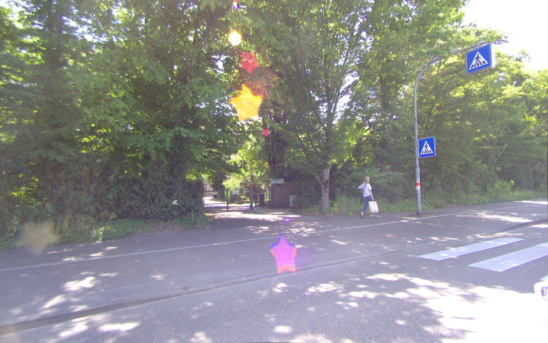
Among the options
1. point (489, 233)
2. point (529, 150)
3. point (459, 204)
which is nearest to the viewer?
point (489, 233)

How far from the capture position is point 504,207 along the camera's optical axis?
13.6 metres

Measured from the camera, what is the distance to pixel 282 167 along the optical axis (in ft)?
66.6

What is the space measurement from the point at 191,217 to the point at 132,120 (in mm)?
3577

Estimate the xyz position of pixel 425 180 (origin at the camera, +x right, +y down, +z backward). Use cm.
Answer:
(892, 41, -1678)

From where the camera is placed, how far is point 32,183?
9670 millimetres

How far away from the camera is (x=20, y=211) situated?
663 cm

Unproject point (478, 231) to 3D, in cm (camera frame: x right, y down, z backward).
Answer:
(631, 174, -875)

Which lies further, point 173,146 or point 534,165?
point 534,165

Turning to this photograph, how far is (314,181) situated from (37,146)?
36.4ft

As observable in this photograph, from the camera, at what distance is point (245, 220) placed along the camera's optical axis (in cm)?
1022

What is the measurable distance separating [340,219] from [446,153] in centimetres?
1102

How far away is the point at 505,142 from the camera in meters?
26.2

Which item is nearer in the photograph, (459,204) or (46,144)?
(46,144)

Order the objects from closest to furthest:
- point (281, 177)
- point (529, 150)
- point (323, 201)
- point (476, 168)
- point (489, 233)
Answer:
point (489, 233) → point (323, 201) → point (281, 177) → point (476, 168) → point (529, 150)

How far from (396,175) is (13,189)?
15.0m

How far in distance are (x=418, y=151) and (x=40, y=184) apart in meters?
13.7

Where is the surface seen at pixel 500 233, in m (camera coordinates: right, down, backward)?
(6.64, 1.70, -8.33)

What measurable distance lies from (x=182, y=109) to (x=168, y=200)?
3030 mm

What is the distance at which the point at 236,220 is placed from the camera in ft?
33.7

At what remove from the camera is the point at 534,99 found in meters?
30.1

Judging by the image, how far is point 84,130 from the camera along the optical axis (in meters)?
8.34

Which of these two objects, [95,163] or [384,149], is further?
[384,149]
